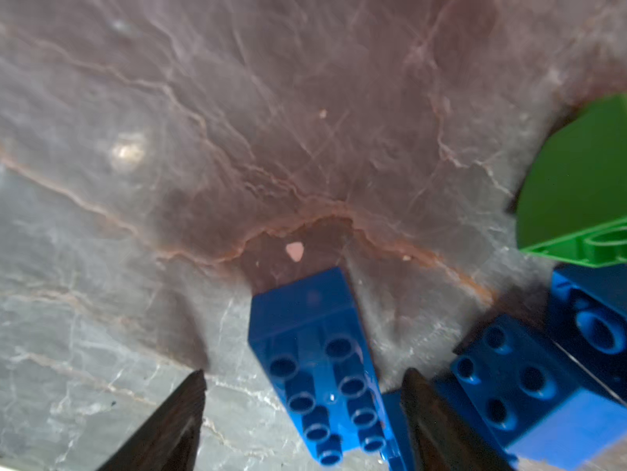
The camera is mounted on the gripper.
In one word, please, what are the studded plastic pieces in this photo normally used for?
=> Building
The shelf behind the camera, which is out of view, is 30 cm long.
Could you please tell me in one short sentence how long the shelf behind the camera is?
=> The shelf behind the camera is 30 cm long.
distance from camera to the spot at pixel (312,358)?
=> Approx. 7.5 centimetres.
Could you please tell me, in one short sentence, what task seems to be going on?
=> The gripper seems to be about to pick up a toy brick.
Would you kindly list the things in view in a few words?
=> Blue bricks, a green block, gripper fingers, a marbled surface
